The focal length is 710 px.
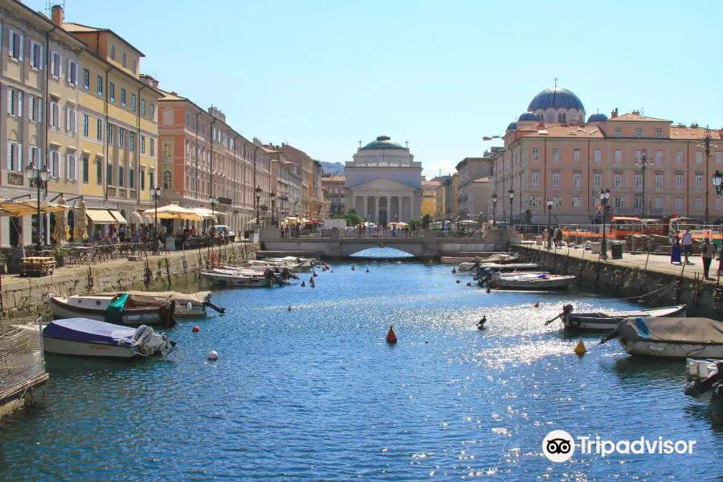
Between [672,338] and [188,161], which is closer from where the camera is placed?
[672,338]

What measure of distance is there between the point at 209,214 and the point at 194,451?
4601 cm

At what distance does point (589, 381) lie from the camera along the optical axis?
72.9ft

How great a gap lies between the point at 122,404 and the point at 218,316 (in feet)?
53.9

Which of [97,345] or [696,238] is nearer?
[97,345]

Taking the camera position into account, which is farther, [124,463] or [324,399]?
[324,399]

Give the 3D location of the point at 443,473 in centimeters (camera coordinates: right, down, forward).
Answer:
(171, 487, 1495)

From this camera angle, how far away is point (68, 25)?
5259cm

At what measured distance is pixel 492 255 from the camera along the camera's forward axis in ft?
242

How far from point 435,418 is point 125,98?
44999mm

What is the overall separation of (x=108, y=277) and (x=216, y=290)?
38.1ft

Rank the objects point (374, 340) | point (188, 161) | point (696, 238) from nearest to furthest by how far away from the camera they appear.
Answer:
point (374, 340), point (696, 238), point (188, 161)

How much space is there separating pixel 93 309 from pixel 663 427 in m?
22.2

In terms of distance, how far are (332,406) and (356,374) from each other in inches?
150

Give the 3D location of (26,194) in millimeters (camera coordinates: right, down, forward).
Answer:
(-18450, -2591, 39375)

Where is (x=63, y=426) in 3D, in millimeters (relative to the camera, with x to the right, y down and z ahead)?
(-7249, 4510, 17391)

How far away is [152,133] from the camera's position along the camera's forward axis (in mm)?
62250

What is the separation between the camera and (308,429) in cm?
1759

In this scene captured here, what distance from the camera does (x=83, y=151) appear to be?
47469 mm

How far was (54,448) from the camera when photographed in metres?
16.0

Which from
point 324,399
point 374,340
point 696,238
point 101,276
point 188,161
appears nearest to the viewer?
point 324,399

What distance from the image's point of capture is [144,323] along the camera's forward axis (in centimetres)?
3069

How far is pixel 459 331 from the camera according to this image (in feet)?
105
